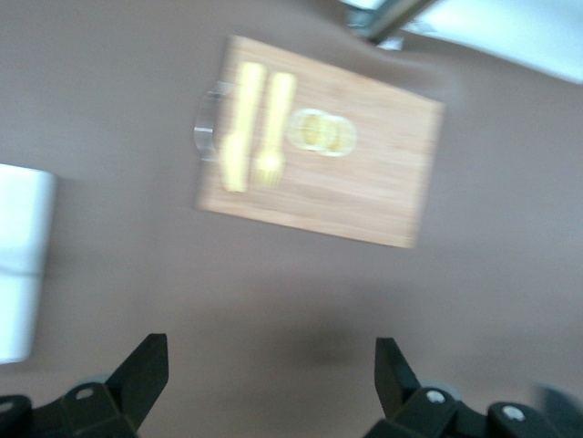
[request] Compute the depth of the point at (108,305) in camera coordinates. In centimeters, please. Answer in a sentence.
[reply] The depth of the point at (108,305) is 46.6 cm.
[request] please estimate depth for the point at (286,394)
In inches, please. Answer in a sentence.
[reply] Along the camera's viewing axis, the point at (286,394) is 21.5 in out.
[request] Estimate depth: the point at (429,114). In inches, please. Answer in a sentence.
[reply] The point at (429,114) is at a depth of 22.5 in.
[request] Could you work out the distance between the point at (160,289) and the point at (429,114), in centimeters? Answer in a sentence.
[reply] The segment joining the point at (160,289) and the point at (429,114) has a length of 49.1 cm.
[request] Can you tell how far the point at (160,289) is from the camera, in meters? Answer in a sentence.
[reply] Looking through the camera, the point at (160,289) is about 0.483 m away.
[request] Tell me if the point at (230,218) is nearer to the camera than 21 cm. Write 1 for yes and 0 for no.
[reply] 0
